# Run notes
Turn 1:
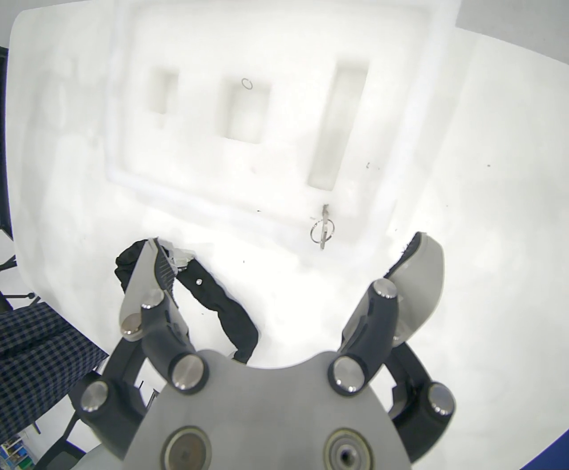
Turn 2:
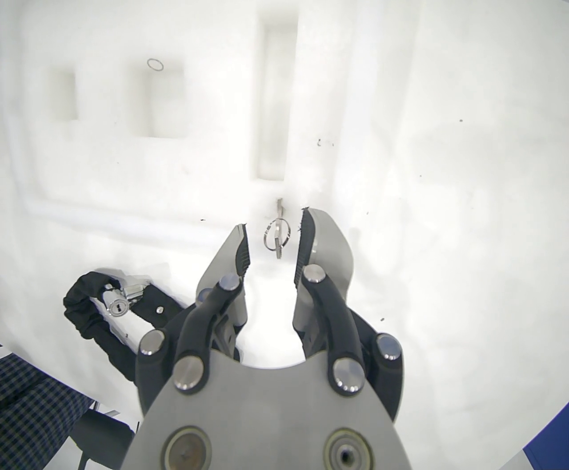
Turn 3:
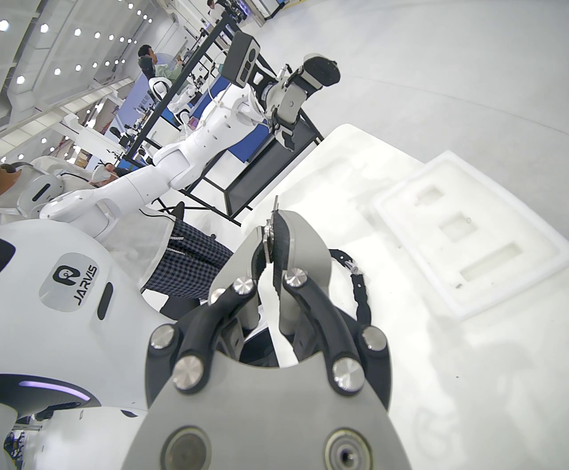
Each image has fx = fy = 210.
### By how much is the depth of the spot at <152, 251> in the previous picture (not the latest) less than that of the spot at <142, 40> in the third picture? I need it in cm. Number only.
538.2

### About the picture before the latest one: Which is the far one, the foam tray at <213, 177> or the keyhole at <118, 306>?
keyhole

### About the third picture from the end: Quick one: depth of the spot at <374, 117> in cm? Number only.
15.7

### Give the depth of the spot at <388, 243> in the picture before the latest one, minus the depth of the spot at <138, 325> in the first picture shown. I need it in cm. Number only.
9.7

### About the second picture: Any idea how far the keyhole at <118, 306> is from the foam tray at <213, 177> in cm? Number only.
17.2

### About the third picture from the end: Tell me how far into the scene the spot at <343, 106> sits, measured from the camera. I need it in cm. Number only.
16.3

